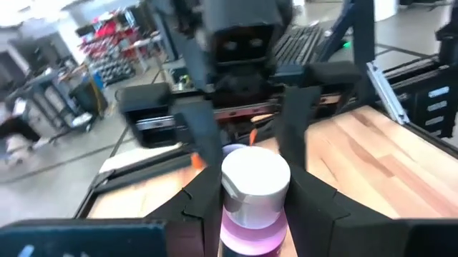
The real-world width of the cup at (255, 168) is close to 0.024 m.
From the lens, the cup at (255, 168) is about 0.090 m away.
